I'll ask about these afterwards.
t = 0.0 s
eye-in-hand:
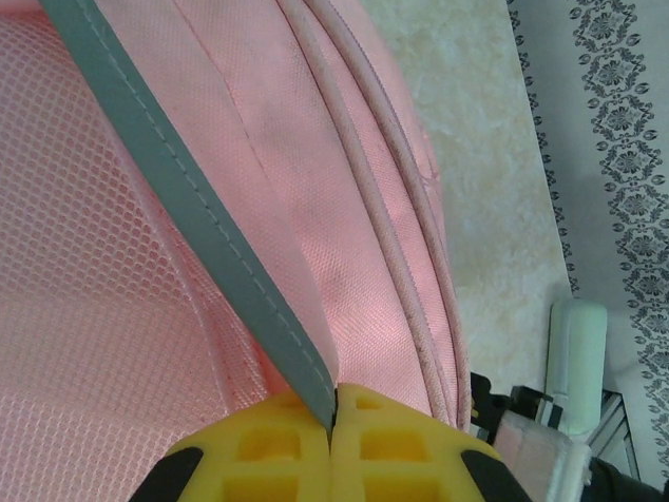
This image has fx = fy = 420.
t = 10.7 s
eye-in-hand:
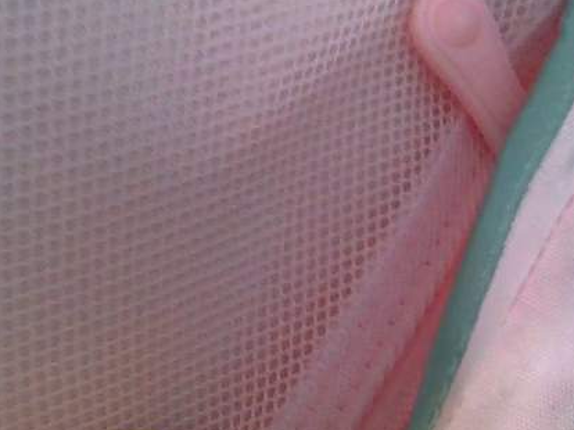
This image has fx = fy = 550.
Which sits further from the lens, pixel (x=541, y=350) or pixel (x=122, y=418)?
pixel (x=541, y=350)

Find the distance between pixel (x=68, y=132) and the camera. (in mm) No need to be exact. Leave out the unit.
75

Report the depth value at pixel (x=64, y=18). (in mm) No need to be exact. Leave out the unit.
73

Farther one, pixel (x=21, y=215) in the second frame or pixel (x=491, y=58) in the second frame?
pixel (x=491, y=58) in the second frame

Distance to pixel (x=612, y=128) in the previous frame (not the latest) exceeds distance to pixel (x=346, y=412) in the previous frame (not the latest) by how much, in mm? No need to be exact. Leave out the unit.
484

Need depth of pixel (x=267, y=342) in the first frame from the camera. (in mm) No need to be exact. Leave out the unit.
72

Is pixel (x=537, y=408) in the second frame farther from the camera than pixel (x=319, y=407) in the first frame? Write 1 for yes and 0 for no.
1

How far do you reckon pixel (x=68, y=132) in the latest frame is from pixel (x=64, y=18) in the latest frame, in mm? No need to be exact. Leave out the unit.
14

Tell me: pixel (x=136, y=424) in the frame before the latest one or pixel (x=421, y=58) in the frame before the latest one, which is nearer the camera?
pixel (x=136, y=424) in the frame before the latest one

